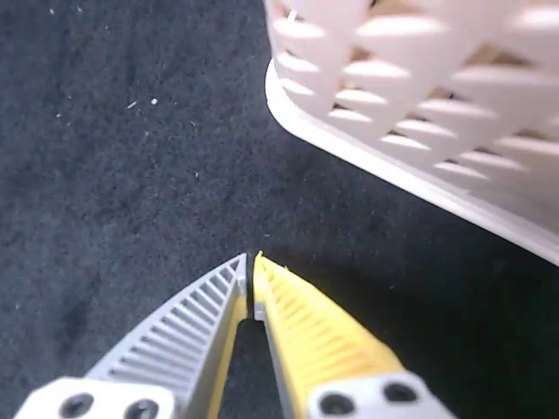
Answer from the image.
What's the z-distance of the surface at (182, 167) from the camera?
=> It's 0.176 m away.
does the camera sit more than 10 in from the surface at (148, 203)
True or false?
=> False.
